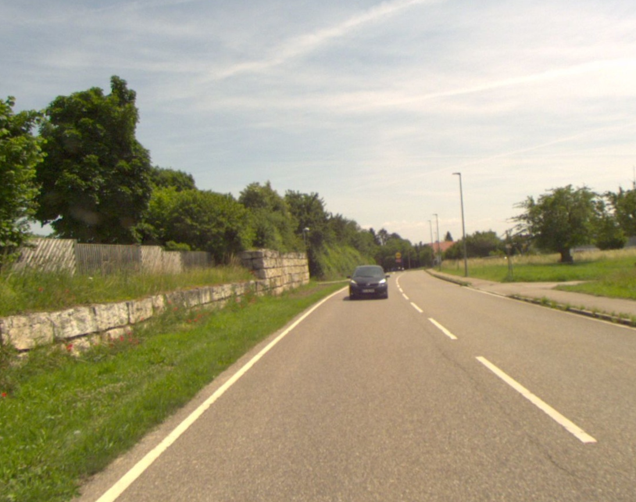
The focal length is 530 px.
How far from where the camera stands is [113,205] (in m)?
21.3

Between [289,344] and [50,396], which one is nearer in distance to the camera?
[50,396]

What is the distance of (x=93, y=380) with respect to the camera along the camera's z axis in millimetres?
7980

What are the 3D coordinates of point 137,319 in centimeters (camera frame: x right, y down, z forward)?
(-400, 156, 1211)

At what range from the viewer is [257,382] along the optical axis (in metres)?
7.72

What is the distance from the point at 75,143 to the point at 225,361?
49.3ft

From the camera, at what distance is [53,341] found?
8.94 metres

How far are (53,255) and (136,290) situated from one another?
207cm

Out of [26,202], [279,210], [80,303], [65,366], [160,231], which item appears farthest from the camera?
[279,210]

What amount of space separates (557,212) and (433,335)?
4493cm

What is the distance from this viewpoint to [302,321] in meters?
15.7

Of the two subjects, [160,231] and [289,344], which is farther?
[160,231]

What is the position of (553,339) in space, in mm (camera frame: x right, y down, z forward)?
(4579, 1707, 9919)

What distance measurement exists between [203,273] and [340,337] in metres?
11.4

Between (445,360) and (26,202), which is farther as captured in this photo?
(26,202)

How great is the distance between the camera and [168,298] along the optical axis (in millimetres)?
14451

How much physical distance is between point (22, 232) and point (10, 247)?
604mm

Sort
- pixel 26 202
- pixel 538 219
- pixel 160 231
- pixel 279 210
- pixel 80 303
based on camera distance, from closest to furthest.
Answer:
pixel 26 202
pixel 80 303
pixel 160 231
pixel 279 210
pixel 538 219

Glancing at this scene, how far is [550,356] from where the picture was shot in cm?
832

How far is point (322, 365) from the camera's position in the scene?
8.70m

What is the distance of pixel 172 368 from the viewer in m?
8.96

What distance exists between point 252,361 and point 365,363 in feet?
7.00

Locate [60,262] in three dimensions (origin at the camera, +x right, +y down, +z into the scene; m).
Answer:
(-5.28, 0.26, 11.29)
